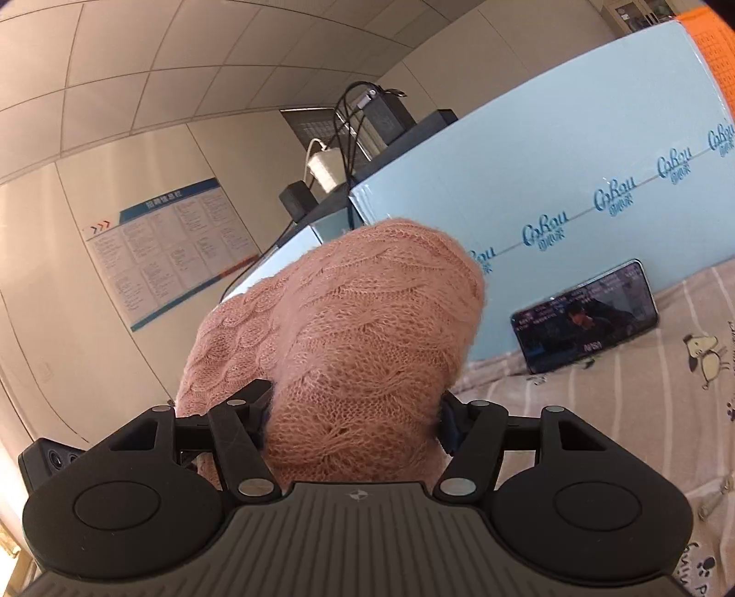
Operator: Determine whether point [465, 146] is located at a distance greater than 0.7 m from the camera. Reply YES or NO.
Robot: NO
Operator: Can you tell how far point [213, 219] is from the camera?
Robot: 2.33 m
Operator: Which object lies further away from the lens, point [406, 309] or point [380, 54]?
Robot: Point [380, 54]
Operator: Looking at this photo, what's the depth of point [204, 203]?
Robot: 2.30 m
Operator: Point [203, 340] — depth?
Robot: 0.16 m
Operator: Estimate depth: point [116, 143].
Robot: 1.88 m
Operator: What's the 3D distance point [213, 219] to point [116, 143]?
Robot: 1.03 m
